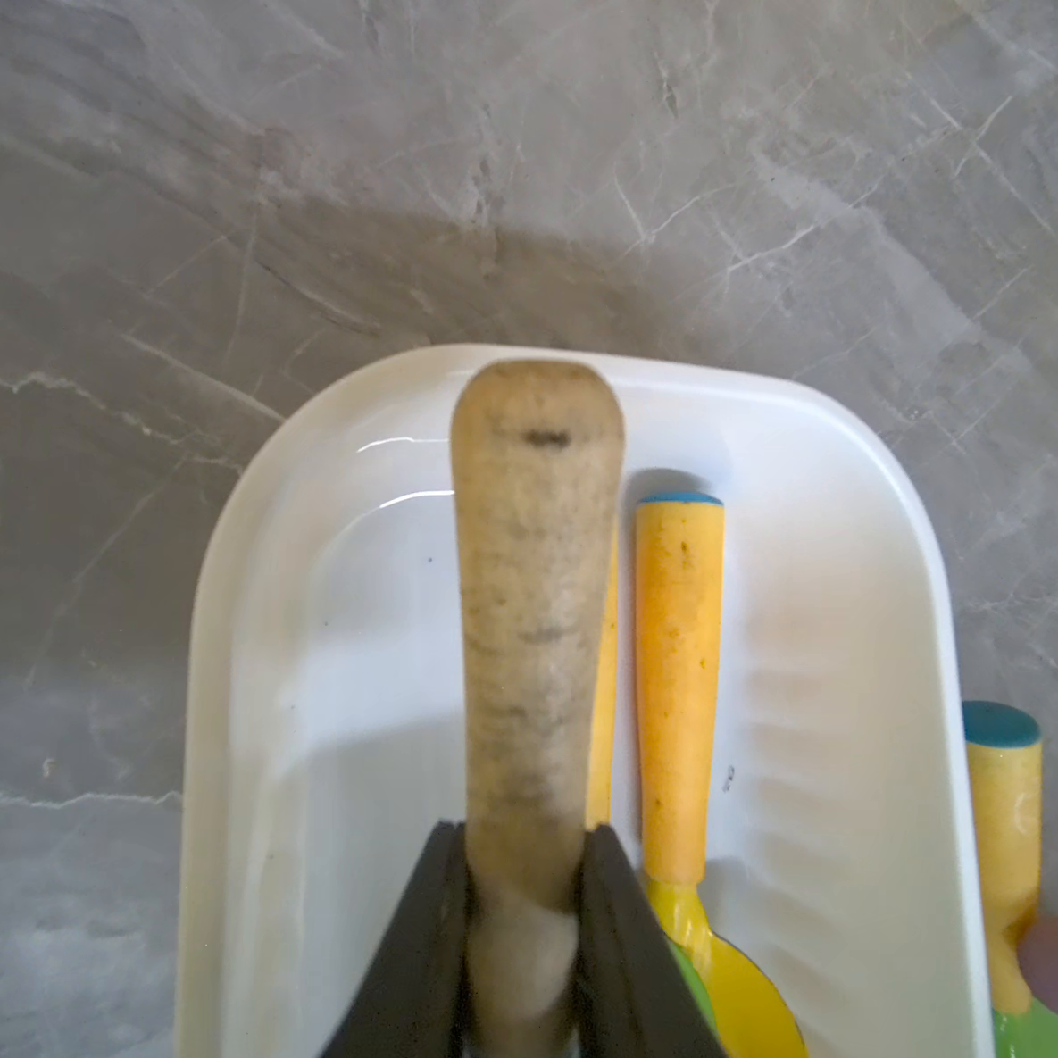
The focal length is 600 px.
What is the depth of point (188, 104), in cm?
16.3
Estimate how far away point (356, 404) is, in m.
0.10
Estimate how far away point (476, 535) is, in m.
0.07
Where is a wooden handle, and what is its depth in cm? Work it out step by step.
Location: (677, 519)
Edges: (637, 690), (717, 691)
Apparent size = √((717 − 637)² + (691 − 690)²) = 80 px
Actual size ≈ 2.2 cm
Depth = focal length × actual size ÷ apparent size = 600 × 2.2 ÷ 80 = 16.5 cm
